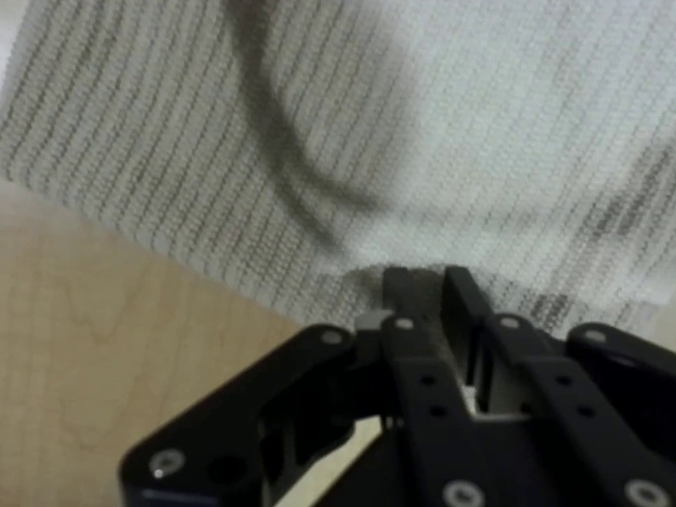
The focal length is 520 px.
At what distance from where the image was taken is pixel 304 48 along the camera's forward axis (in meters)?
0.161

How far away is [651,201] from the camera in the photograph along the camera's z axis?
0.538ft

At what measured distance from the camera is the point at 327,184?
0.552 feet

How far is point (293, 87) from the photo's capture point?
164 millimetres

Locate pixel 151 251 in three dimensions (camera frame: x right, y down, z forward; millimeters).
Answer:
(-68, -1, 188)

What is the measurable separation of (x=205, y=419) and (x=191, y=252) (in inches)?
3.60

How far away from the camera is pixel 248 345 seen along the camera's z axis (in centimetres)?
19.5

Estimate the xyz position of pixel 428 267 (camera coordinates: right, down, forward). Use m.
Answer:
(0.030, 0.005, 0.172)

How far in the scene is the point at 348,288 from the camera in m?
0.175

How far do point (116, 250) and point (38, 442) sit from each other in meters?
0.087

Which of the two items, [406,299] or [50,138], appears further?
[50,138]

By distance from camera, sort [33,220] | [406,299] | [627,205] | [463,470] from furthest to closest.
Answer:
[33,220] → [627,205] → [406,299] → [463,470]

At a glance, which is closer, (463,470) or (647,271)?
(463,470)

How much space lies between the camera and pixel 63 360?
0.199 meters

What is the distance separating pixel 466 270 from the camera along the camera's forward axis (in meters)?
0.167

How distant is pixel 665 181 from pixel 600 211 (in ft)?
0.069

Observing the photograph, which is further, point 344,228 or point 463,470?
point 344,228

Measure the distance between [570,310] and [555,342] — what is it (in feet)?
0.172

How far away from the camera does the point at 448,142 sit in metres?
0.164

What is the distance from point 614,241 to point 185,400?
0.164 meters

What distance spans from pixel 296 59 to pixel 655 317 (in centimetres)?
15.2

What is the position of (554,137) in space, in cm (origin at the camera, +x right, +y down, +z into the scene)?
(6.8, -3.7, 16.3)

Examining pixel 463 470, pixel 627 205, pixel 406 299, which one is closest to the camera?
pixel 463 470
